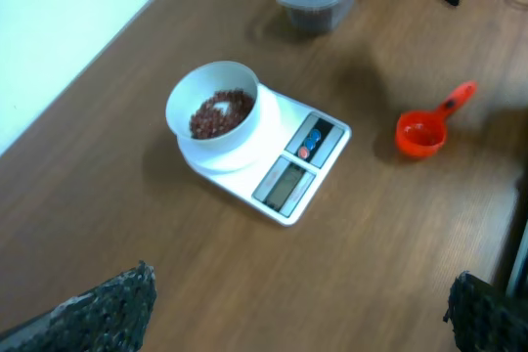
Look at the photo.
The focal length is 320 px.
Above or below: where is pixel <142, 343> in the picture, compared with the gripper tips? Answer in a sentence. In the picture, pixel <142, 343> is below the gripper tips.
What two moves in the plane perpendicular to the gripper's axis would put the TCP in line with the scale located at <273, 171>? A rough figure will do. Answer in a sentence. To center the scale located at <273, 171> on the tool axis, the gripper moves 0.04 m to the left and 0.10 m down.
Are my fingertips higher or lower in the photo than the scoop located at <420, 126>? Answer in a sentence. In the photo, the fingertips appear lower than the scoop located at <420, 126>.
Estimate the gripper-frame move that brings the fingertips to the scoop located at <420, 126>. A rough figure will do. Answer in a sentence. The TCP reaches the scoop located at <420, 126> after a tool-frame translation of 0.14 m to the right, 0.05 m down and 0.32 m forward.
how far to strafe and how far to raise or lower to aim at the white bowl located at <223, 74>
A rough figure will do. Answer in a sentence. The horizontal and vertical correction to target the white bowl located at <223, 74> is 0.11 m to the left and 0.01 m up.
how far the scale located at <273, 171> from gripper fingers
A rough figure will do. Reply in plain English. Distance from the fingertips to the scale located at <273, 171>: 0.31 m.
